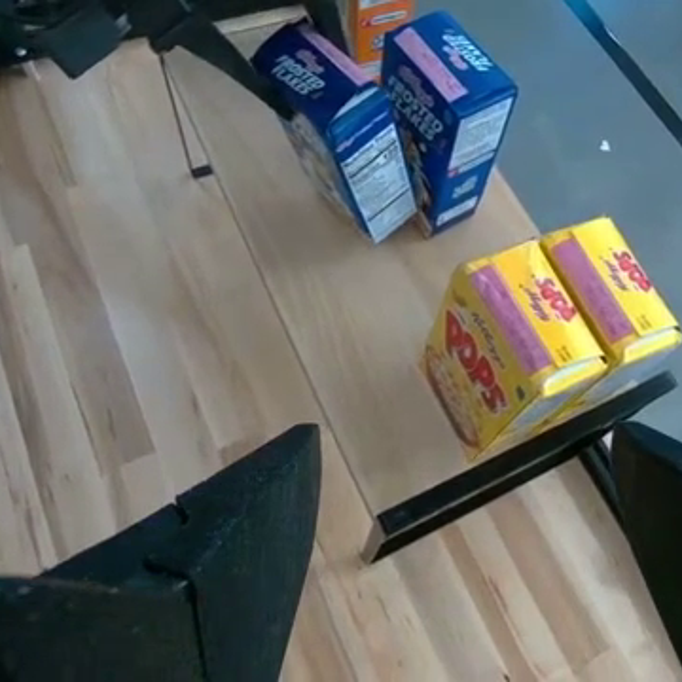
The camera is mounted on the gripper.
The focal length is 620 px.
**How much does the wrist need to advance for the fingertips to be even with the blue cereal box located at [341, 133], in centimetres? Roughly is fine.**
It's 23 centimetres.

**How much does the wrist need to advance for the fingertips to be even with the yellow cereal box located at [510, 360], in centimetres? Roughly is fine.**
It's 16 centimetres.

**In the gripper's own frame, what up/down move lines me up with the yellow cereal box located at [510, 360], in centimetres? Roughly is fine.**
The up/down offset of the yellow cereal box located at [510, 360] from the tool axis, in gripper coordinates, is 5 centimetres down.

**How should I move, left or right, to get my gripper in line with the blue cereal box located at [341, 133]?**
It's left for the blue cereal box located at [341, 133].

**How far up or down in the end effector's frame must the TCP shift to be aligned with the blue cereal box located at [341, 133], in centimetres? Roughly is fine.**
In the gripper frame, the vertical correction needed to align with the blue cereal box located at [341, 133] is 5 centimetres up.

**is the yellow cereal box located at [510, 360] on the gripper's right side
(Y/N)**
Y

